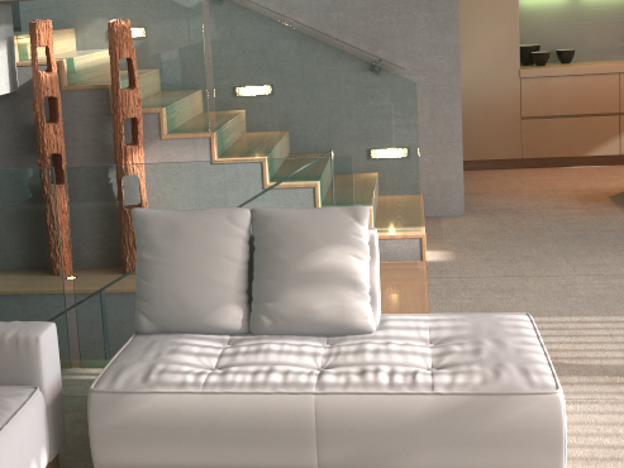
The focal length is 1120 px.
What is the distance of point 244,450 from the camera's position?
12.5 feet

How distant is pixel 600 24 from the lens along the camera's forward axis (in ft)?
35.1

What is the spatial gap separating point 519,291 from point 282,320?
236cm

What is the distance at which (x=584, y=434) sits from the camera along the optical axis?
4367 mm

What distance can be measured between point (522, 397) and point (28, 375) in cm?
167

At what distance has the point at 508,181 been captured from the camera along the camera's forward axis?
981cm

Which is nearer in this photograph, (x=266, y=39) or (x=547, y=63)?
(x=266, y=39)

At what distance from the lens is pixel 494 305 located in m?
6.11

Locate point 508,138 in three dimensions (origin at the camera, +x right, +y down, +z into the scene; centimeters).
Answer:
(176, -87, 1036)

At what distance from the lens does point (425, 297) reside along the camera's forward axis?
630 centimetres

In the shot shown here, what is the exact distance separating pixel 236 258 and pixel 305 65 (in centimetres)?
287

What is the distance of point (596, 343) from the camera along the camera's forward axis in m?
5.42

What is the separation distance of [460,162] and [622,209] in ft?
3.94

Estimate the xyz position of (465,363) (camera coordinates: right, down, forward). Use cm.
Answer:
(52, 44, 397)

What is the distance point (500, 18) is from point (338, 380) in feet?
22.8

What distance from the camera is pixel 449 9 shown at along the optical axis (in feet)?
26.8

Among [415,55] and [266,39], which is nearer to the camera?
[266,39]

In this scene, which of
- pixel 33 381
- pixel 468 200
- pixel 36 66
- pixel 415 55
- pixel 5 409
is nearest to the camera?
pixel 5 409

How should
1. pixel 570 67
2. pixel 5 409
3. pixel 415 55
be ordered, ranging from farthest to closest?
pixel 570 67 → pixel 415 55 → pixel 5 409

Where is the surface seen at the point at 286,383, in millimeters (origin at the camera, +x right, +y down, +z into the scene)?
(-88, 504, 3810)

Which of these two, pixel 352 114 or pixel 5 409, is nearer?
pixel 5 409

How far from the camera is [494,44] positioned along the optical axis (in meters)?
10.2

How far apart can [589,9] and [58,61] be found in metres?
5.62
